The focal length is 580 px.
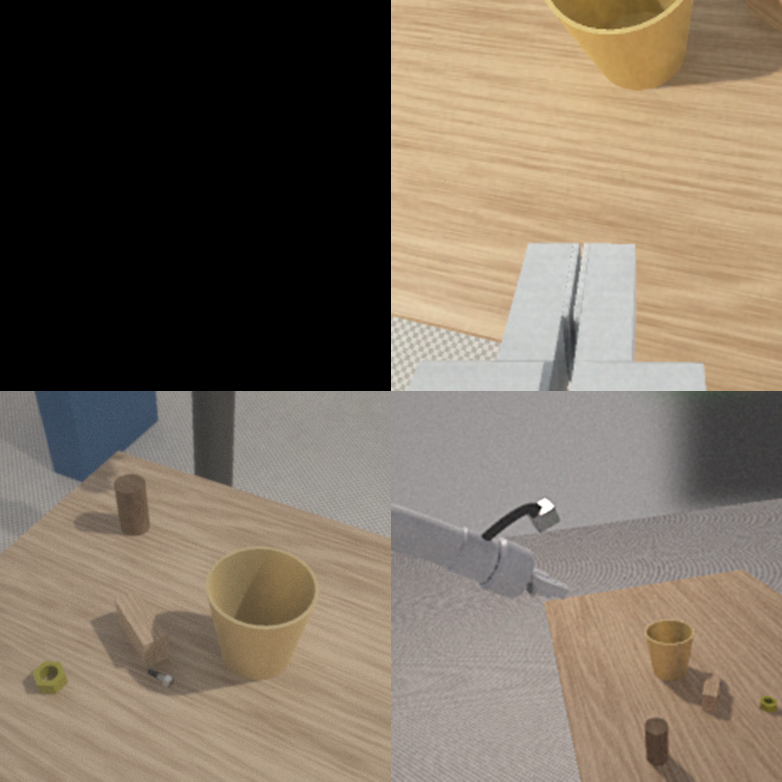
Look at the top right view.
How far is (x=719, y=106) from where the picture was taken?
378 millimetres

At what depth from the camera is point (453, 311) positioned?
1.243 feet

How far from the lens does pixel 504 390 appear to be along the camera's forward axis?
0.09 meters

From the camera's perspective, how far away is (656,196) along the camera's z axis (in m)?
0.37
